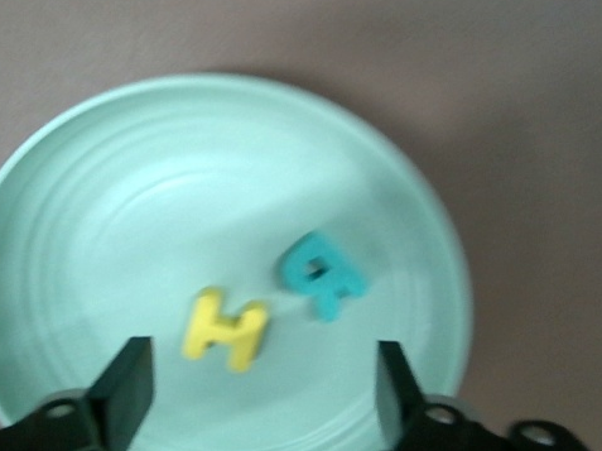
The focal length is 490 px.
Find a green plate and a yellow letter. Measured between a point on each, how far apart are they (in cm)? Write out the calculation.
Green plate: pixel (174, 186), depth ≈ 19.9 cm
Yellow letter: pixel (208, 327), depth ≈ 20.6 cm
Offset across the image ≈ 6.1 cm
Depth offset = 20.6 - 19.9 = 0.7 cm
Total distance = √(offset across the image² + depth offset²) = √(6.1² + 0.7²) = 6.1 cm
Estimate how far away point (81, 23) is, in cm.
18.8
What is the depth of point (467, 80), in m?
0.19
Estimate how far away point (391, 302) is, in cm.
20.7
